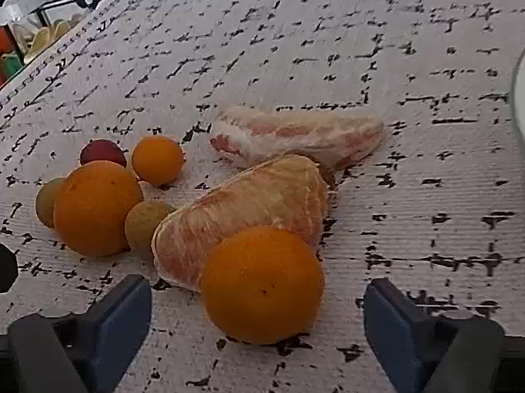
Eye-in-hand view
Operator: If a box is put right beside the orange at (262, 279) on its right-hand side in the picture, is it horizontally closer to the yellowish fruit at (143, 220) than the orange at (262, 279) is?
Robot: no
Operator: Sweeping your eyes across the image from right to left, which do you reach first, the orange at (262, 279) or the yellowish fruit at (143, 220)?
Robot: the orange
